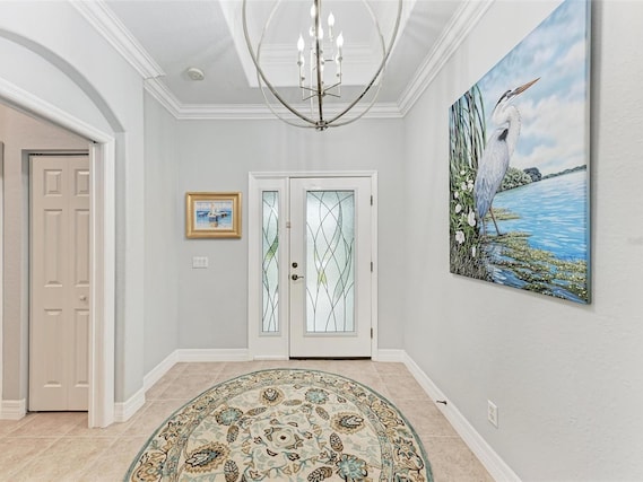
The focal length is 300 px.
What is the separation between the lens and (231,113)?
3.14 metres

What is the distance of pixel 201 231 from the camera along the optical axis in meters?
3.16

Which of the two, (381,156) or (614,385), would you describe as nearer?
(614,385)

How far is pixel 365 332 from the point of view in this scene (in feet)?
10.6

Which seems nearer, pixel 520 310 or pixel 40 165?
pixel 520 310

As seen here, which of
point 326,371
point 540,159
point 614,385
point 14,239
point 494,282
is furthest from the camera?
point 326,371

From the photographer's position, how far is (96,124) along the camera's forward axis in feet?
6.38

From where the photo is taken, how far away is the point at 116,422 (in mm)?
2074

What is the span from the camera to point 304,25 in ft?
8.03

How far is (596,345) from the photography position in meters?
1.15

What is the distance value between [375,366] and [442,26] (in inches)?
116

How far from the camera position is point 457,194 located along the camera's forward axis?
2.09m

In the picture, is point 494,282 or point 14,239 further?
point 14,239

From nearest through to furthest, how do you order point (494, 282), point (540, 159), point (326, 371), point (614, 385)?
point (614, 385) < point (540, 159) < point (494, 282) < point (326, 371)

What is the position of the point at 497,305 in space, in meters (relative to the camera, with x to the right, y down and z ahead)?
(0.96, 0.35, 1.69)

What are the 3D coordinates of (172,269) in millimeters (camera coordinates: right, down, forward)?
(-1576, 295, 3056)

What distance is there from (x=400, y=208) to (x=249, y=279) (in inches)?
70.9

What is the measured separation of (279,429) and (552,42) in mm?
2556

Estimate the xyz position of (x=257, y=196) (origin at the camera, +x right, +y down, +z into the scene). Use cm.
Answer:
(-71, -48, 321)

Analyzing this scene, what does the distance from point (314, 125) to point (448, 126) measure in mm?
1176

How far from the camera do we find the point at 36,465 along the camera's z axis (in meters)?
1.65

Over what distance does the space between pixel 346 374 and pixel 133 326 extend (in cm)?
192

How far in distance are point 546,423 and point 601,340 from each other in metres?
0.52
